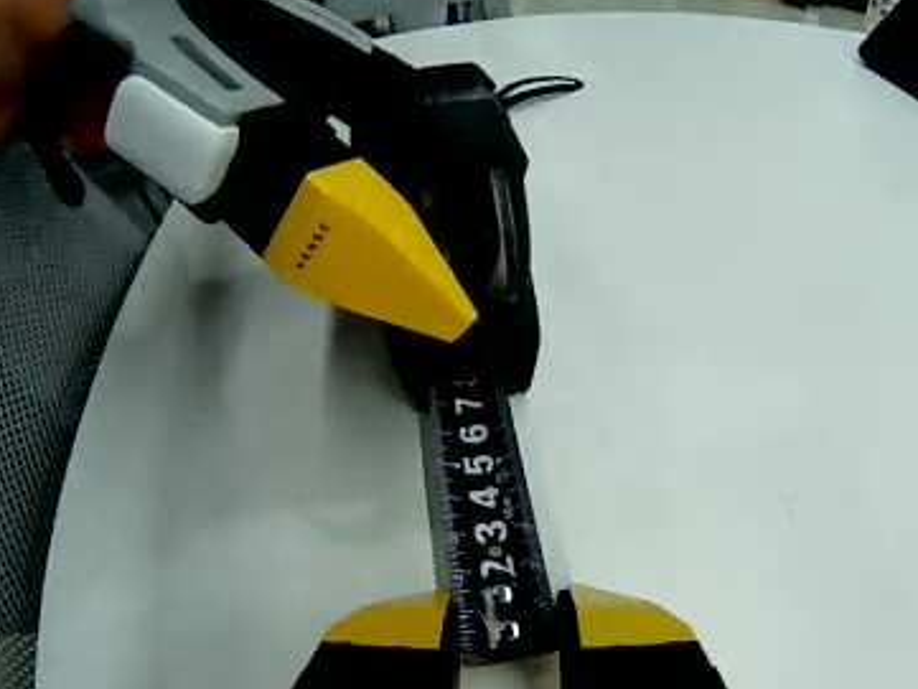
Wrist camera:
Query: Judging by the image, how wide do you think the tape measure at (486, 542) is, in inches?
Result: Best guess: 0.9 in.
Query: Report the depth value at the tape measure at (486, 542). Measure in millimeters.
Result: It's about 121 mm away.
